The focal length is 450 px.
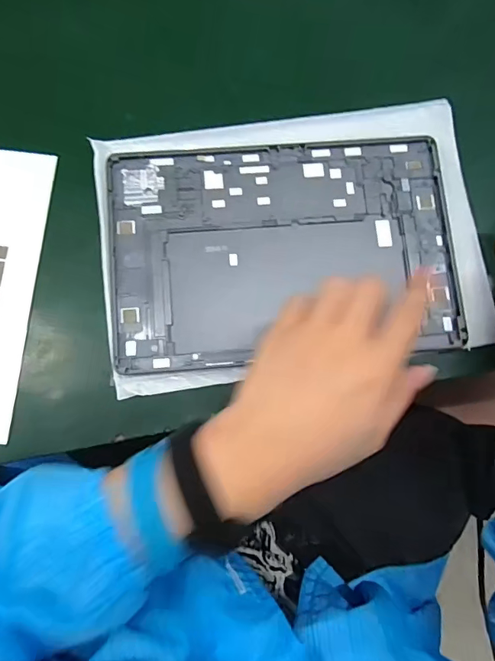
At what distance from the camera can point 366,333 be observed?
25.0cm

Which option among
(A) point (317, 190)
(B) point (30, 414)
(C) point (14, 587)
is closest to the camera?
(C) point (14, 587)

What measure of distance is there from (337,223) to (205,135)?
0.407 ft

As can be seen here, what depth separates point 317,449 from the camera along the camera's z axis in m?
0.243

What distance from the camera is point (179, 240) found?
337mm

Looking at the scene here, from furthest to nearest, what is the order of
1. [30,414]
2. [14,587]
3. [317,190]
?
1. [317,190]
2. [30,414]
3. [14,587]

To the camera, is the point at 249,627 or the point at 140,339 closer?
the point at 249,627

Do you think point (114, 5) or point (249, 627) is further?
point (114, 5)

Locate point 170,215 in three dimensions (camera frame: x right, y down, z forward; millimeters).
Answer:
(-58, -87, 338)

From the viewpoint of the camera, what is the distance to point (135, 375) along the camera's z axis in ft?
1.049

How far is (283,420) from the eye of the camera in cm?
24.3

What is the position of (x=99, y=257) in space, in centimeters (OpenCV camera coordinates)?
(-10.9, -5.4, 32.9)

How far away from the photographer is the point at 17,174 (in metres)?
0.342

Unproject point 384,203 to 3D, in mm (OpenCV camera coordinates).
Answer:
(106, -99, 349)

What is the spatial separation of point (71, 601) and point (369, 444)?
0.173 metres

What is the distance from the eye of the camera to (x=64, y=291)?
12.90 inches

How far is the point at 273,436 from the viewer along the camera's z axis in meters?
0.242

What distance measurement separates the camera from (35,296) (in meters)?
0.327

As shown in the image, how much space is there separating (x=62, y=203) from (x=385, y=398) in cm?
27.0

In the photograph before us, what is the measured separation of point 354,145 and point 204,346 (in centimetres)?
19.8

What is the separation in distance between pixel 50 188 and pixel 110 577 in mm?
273

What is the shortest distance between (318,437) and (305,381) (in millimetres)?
31

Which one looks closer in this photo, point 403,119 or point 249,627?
point 249,627
